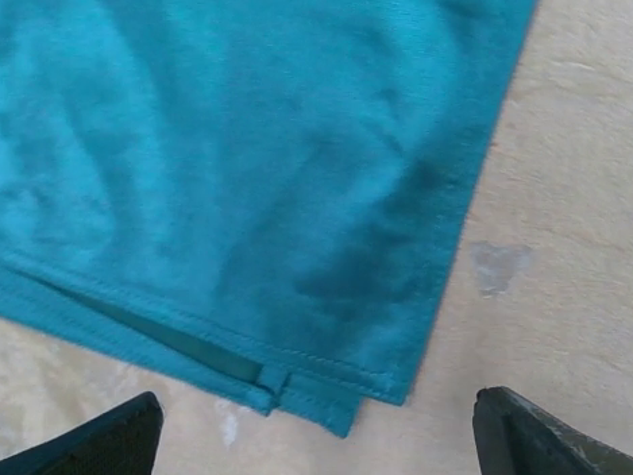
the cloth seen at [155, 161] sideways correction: left 55 millimetres
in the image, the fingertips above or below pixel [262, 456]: above
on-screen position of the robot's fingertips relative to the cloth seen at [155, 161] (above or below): below
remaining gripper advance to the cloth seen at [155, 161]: 75 millimetres
